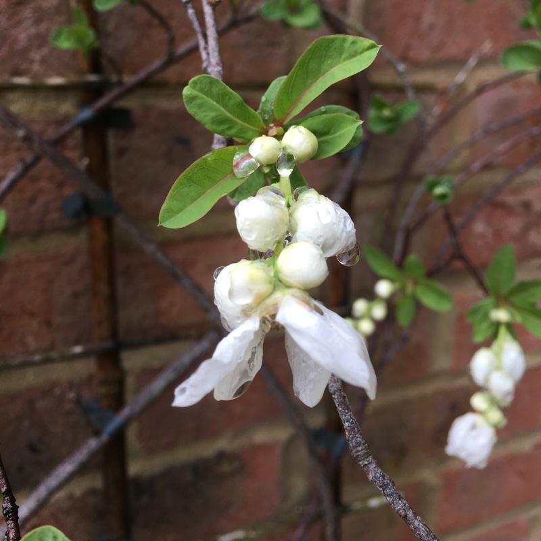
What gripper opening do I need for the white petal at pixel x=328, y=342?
0.013 meters
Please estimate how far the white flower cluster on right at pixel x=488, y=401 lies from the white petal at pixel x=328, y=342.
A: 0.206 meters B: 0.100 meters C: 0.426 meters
A: 0.206 meters
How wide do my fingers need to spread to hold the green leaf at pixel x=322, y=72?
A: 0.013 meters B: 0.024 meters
A: 0.013 meters
